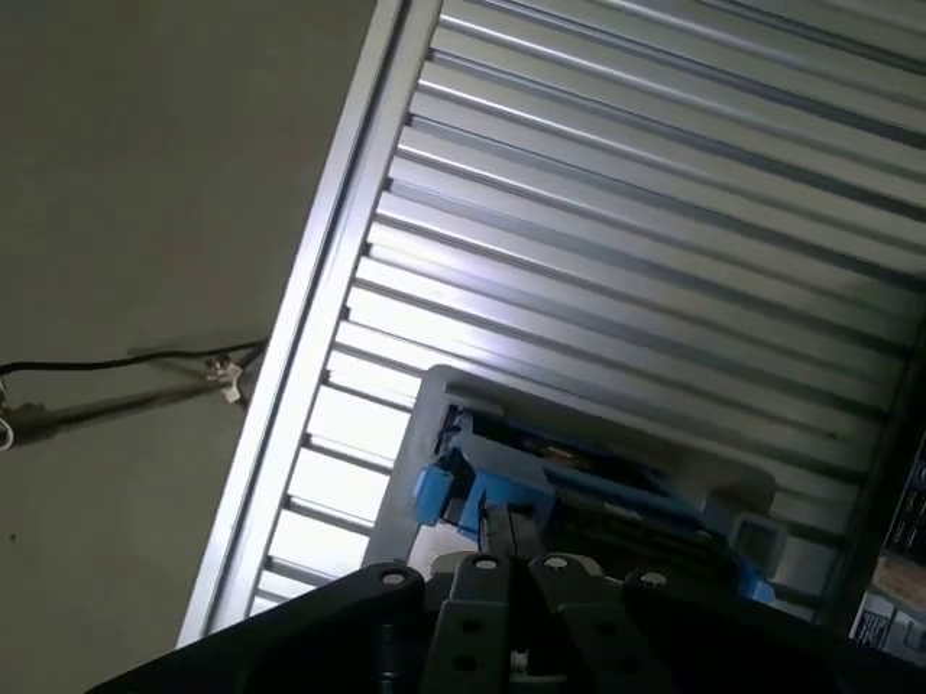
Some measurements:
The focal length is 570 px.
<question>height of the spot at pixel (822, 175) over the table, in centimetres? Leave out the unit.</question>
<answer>0.0</answer>
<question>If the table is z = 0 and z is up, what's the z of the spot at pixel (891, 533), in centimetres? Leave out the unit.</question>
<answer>2.2</answer>
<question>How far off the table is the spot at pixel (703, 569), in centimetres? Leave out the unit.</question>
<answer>15.5</answer>
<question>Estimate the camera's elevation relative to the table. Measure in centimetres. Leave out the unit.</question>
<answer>33.6</answer>
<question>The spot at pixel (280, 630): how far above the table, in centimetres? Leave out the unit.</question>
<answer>25.8</answer>
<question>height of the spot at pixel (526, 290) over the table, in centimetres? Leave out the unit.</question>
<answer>0.0</answer>
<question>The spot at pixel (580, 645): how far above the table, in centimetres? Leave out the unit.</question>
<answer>26.2</answer>
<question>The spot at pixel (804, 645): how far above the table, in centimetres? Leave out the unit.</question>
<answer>26.0</answer>
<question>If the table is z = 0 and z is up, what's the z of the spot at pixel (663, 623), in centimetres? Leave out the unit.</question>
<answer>24.6</answer>
